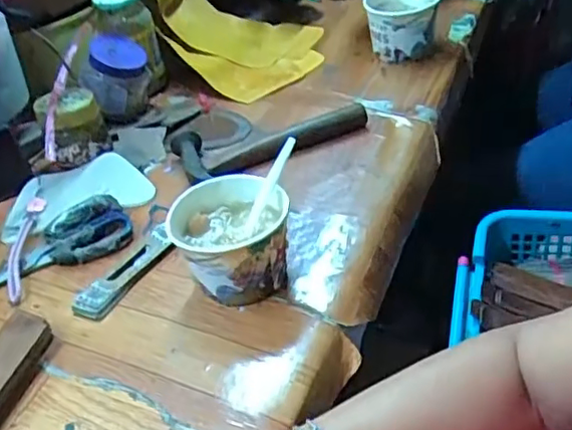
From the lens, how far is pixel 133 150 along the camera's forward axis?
73.2cm

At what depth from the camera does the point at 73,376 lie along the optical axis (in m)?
0.489

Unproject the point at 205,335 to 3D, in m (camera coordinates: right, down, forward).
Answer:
(-0.066, 0.099, 0.500)

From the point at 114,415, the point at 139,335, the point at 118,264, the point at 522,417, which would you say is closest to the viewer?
the point at 522,417

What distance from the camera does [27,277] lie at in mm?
590

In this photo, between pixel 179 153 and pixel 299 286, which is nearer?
pixel 299 286

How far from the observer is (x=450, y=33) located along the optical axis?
2.930 ft

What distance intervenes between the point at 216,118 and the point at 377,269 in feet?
1.060

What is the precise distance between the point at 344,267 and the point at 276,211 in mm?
79

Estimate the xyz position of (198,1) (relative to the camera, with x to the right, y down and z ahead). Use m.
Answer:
(-0.132, -0.321, 0.915)

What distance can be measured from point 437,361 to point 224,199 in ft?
0.794

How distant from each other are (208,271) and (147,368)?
0.090 metres

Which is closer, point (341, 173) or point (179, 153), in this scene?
point (341, 173)

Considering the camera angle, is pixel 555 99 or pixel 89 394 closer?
pixel 89 394

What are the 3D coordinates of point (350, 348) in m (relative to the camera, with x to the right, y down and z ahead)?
(0.052, 0.107, 0.489)

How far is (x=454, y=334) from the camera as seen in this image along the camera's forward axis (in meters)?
0.698

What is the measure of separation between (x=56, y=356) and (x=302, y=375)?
0.209 m

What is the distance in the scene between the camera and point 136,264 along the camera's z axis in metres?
0.568

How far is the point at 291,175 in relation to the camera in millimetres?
644

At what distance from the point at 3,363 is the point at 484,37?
0.866 metres

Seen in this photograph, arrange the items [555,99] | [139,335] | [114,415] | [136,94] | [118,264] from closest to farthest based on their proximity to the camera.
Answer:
[114,415], [139,335], [118,264], [136,94], [555,99]

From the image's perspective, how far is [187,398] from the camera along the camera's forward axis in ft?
1.498

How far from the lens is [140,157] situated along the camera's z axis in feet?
2.379
